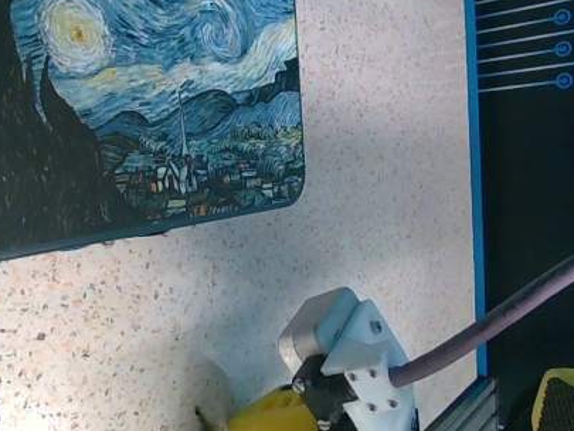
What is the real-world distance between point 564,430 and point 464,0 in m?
0.67

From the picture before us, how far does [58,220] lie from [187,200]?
0.05 meters

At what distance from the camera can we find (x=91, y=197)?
158 millimetres

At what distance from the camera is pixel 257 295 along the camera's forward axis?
1.114 feet

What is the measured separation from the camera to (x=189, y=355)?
0.962ft

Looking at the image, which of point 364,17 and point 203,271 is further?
point 364,17

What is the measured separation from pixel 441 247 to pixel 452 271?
43 mm

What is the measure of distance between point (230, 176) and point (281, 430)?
0.519ft

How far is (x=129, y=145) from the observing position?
6.65 inches

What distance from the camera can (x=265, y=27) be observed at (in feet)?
0.73

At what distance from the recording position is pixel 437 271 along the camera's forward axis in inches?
22.69

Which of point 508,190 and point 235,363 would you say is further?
point 508,190

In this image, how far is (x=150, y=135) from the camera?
17.6cm

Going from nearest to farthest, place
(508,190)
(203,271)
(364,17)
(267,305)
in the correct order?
(203,271) < (267,305) < (364,17) < (508,190)

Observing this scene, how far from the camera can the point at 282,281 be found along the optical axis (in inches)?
14.18

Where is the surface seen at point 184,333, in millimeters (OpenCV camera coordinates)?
(-54, 62, 290)

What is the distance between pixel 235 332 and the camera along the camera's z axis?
1.063 ft

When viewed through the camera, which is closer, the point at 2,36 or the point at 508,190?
the point at 2,36

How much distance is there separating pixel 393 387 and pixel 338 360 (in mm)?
25

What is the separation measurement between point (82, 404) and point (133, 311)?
0.153 feet

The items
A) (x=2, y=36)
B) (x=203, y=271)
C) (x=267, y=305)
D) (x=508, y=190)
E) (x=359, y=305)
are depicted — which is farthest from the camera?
(x=508, y=190)

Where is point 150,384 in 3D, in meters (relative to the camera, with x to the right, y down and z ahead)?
(-0.067, 0.084, 0.272)

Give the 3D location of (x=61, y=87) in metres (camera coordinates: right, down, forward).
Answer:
(-0.063, -0.036, 0.150)
